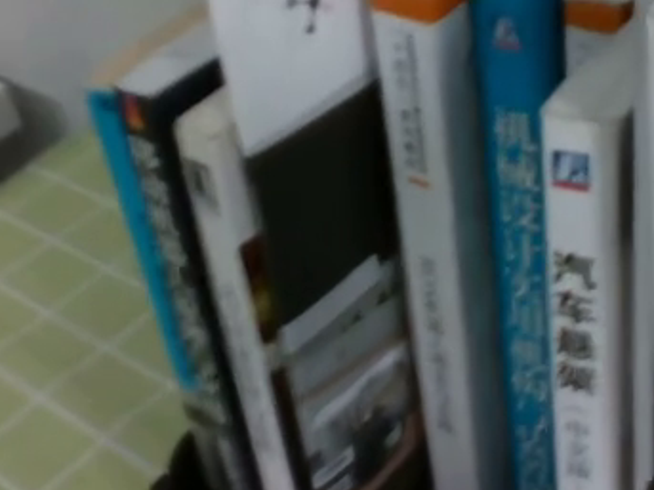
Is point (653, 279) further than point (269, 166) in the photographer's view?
No

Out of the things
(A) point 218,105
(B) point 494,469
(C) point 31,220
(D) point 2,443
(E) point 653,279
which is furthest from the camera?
(C) point 31,220

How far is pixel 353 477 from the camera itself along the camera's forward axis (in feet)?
1.04

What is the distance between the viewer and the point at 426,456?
1.105 feet

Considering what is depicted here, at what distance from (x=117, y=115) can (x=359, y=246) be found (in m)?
0.06

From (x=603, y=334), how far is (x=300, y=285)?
0.269 ft

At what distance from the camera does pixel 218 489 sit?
0.37 meters

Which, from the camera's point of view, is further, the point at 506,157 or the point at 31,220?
the point at 31,220

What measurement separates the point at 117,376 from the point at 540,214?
1.130 ft

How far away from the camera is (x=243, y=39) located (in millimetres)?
222

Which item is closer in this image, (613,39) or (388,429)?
(613,39)

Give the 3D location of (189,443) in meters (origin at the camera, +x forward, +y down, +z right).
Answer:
(0.371, 0.064, -0.044)

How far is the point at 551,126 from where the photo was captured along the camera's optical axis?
0.19m

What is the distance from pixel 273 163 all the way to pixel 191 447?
0.517 ft

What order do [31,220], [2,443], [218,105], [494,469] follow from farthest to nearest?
[31,220] > [2,443] > [494,469] > [218,105]

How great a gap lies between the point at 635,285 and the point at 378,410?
4.94 inches

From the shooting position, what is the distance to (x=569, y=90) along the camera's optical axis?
0.19 meters

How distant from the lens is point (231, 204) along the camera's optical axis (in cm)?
24.5

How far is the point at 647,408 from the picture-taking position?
8.24 inches

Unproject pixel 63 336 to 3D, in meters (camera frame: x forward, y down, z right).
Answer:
(0.580, 0.046, -0.131)

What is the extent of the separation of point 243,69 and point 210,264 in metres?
0.06

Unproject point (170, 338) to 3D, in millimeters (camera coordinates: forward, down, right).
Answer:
(328, 27, -44)

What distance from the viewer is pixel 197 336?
301mm
